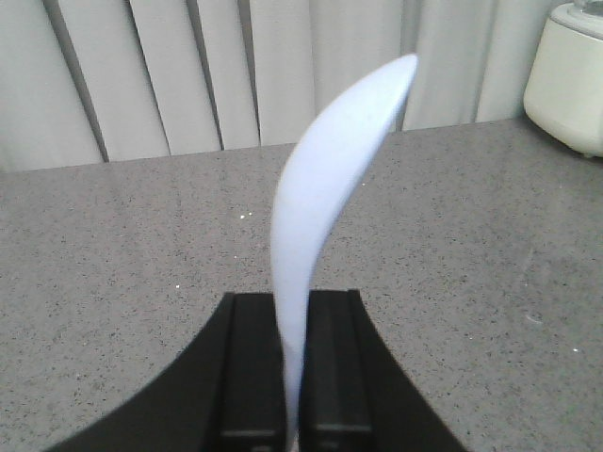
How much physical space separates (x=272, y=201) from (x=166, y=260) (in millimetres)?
161

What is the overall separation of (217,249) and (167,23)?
30.8cm

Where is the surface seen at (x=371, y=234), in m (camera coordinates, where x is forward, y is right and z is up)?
(0.555, 0.096, -0.033)

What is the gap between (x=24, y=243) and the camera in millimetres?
575

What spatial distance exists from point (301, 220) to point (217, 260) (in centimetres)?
45.3

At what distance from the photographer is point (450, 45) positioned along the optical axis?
0.694 m

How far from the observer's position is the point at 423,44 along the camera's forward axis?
68.5 cm

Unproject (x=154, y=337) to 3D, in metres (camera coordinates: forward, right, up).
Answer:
(0.450, -0.131, -0.125)

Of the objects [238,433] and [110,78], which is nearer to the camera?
[238,433]

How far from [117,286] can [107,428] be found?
0.473m

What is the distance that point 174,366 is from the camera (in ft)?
0.265

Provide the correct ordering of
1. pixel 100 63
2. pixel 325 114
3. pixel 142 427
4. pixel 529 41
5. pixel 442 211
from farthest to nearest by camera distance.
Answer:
1. pixel 529 41
2. pixel 100 63
3. pixel 442 211
4. pixel 325 114
5. pixel 142 427

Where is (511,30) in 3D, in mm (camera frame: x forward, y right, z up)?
(691, 323, 260)

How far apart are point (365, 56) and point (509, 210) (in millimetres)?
299

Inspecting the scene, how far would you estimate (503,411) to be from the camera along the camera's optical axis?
0.374 meters

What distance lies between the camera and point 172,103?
0.682 m

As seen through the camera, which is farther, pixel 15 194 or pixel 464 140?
pixel 464 140

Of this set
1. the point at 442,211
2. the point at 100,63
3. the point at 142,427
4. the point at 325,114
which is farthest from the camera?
the point at 100,63

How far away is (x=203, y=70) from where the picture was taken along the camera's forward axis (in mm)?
665

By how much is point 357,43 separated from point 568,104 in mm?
299

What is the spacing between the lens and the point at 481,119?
0.774 metres

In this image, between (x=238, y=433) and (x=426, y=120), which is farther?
(x=426, y=120)

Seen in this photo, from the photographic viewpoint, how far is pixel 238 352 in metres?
0.092
